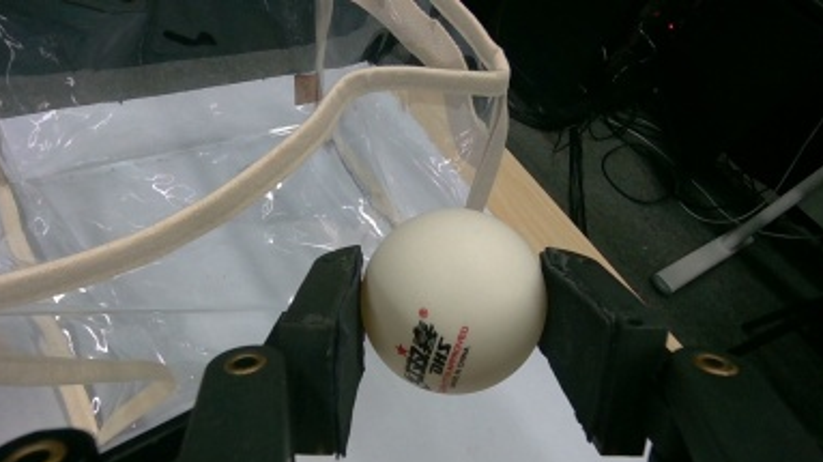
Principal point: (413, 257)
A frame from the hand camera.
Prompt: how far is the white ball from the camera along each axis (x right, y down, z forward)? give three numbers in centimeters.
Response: (0.6, 0.6, 7.3)

